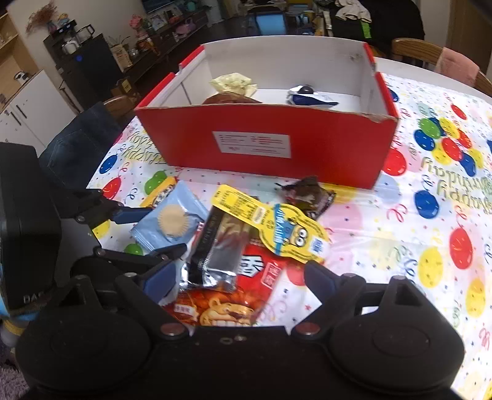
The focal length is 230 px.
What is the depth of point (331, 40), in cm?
26.2
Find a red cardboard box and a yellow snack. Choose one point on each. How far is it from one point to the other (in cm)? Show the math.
Red cardboard box: pixel (342, 143), depth ≈ 19.2 cm
Yellow snack: pixel (287, 232), depth ≈ 21.0 cm
Offset across the image ≈ 9.7 cm
Depth offset = 21.0 − 19.2 = 1.8 cm
Straight-line distance = √(offset across the image² + depth offset²) = √(9.7² + 1.8²) = 9.9 cm
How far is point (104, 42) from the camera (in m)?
1.47
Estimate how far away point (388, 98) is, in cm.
16.4
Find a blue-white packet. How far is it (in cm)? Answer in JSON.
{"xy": [147, 232], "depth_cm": 24.7}
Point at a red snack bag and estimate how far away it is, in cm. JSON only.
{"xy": [205, 307], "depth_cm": 18.0}
